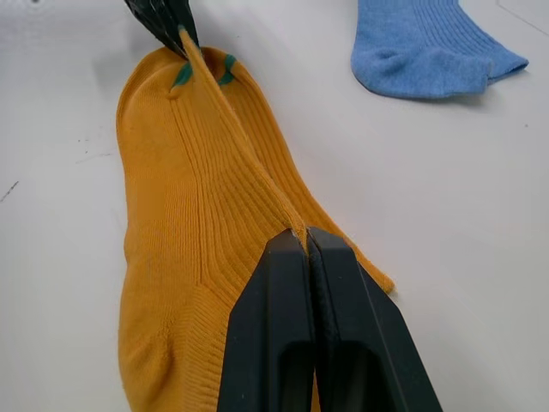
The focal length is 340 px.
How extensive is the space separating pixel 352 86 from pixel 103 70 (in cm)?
16.7

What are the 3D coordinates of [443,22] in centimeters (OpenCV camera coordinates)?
(11.3, -12.1, 22.0)

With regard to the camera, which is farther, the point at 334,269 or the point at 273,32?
the point at 273,32

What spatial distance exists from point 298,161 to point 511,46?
170 millimetres

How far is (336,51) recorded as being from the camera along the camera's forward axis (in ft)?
0.722

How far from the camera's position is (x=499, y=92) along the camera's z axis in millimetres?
190

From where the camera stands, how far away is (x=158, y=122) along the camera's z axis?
18.4cm

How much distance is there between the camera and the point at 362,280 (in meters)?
0.069

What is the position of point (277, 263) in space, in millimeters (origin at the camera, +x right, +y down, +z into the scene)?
(1, 13, 72)

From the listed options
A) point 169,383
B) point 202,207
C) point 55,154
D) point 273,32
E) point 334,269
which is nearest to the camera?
point 334,269

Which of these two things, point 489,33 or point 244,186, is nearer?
point 244,186

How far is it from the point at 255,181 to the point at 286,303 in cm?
7.7

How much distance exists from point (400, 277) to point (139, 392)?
104mm

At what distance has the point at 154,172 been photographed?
0.164 meters

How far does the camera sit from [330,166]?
165 mm

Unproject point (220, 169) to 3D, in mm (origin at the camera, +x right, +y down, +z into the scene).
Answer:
(-24, -16, 148)

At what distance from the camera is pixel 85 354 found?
4.89 inches

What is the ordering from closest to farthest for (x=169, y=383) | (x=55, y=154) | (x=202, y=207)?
(x=169, y=383)
(x=202, y=207)
(x=55, y=154)

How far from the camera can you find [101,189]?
16.9cm

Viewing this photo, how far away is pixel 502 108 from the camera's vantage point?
18.3 cm

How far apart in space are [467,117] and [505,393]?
0.442 feet

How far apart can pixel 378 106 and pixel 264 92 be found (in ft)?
0.220

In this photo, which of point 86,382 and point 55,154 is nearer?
point 86,382
